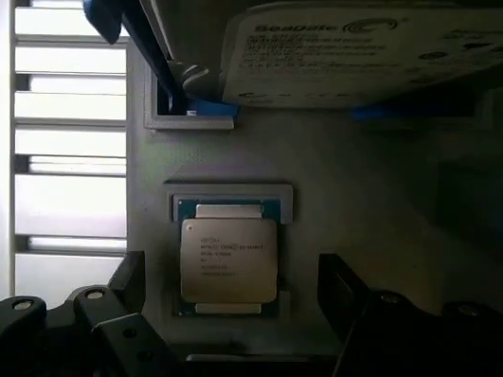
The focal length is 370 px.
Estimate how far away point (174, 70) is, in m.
0.099
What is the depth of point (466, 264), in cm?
17.3
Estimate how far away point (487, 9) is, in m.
0.052
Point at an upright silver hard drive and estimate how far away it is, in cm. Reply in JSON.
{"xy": [361, 55], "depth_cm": 7.6}
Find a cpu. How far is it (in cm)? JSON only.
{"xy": [229, 255], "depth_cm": 16.2}
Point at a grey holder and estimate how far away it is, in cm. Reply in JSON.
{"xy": [285, 203], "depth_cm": 16.4}
